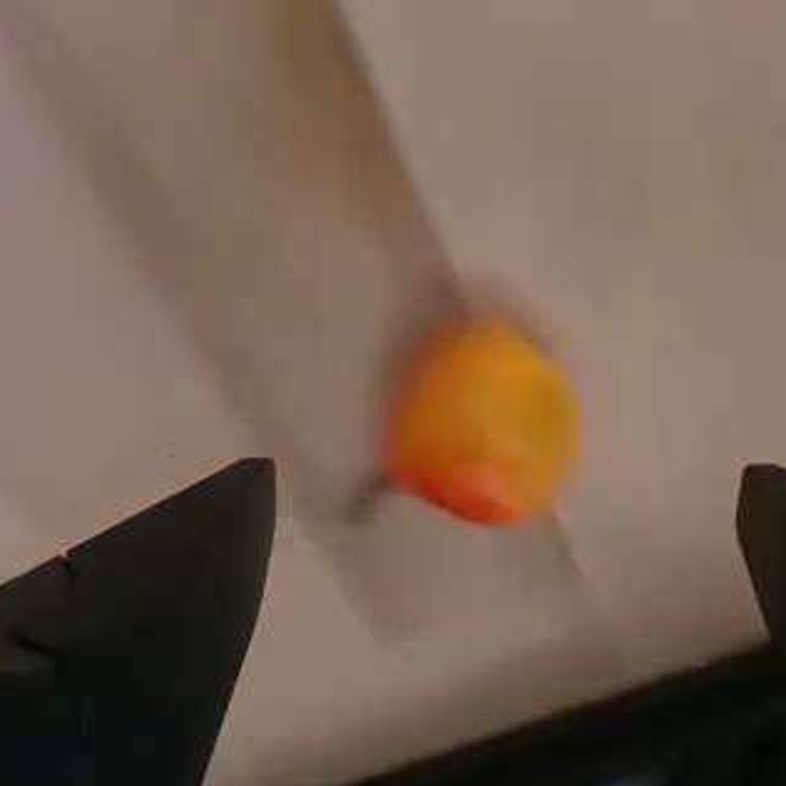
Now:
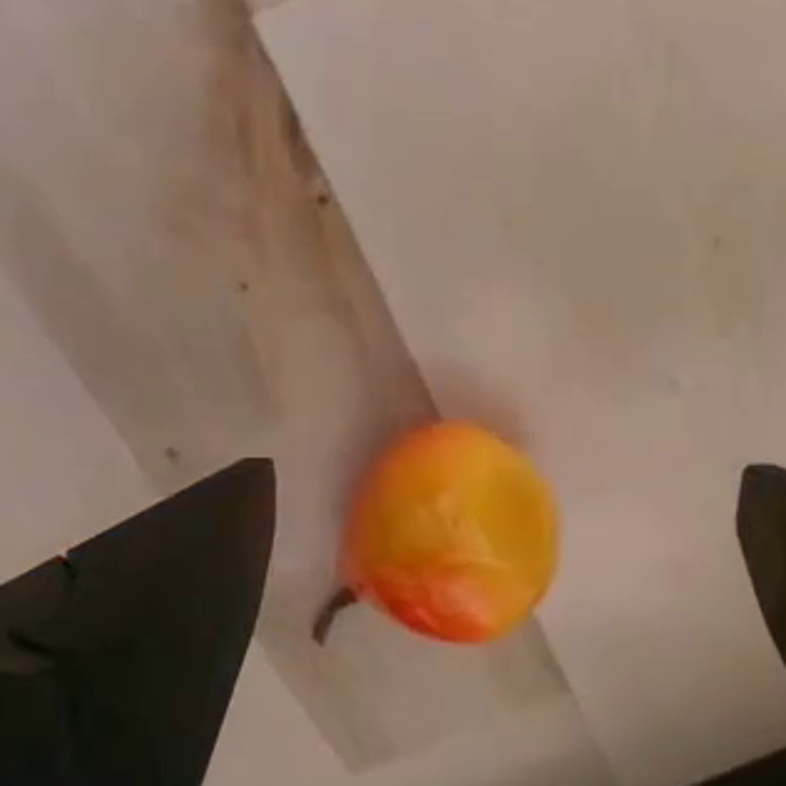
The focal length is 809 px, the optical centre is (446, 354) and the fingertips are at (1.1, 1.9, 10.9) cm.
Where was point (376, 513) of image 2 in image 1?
[411, 414]
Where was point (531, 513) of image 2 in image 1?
[554, 410]
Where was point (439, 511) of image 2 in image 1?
[469, 417]
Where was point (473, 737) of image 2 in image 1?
[492, 617]
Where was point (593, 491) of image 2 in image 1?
[612, 390]
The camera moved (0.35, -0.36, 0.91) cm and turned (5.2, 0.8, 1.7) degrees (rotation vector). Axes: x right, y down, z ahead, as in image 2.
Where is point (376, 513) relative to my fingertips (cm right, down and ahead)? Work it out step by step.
Same point in image 1: (411, 414)
Lens distortion: small
With the camera's turn undone = (411, 414) rotated by (-5.2, -0.8, -1.7) degrees = (402, 490)
Shift in x = 402 - 376 = 26 px
Pixels from centre = 402 - 446 = -44 px
Depth = (focal length * move right - pixels from centre * move ahead) / shift = (809 * 0.35 - (-44) * 0.91) / 26 = (283.15 - (-40.04)) / 26 = 323.19 / 26 = 12.4 cm
Right of the camera = (x - centre x) * depth / focal length = (376 - 446) * 12.4 / 809 = -1.1 cm
Down from the camera = (y - centre y) * depth / focal length = (513 - 354) * 12.4 / 809 = 2.4 cm
From the fingertips = (right, down, depth) - fingertips = (-1.1, 2.4, 12.4) - (1.1, 1.9, 10.9) = (-2.2, 0.5, 1.5) cm
Would closing now pinch that exact spot? maybe
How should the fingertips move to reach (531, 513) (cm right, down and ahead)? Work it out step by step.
Same point in image 1: (554, 410)
Lens distortion: small
With the camera's turn undone = (554, 410) rotated by (-5.2, -0.8, -1.7) degrees = (546, 481)
Shift in y = 481 - 513 = -32 px
Pixels from centre = 481 - 354 = 127 px
Depth = (focal length * move down - pixels from centre * move ahead) / shift = (809 * (-0.36) - 127 * 0.91) / (-32) = (-291.24 - 115.57) / (-32) = -406.81 / (-32) = 12.7 cm
Right of the camera = (x - centre x) * depth / focal length = (531 - 446) * 12.7 / 809 = 1.3 cm
Down from the camera = (y - centre y) * depth / focal length = (513 - 354) * 12.7 / 809 = 2.5 cm
From the fingertips = (right, down, depth) - fingertips = (1.3, 2.5, 12.7) - (1.1, 1.9, 10.9) = (0.2, 0.6, 1.8) cm
Would closing now pinch that exact spot? maybe
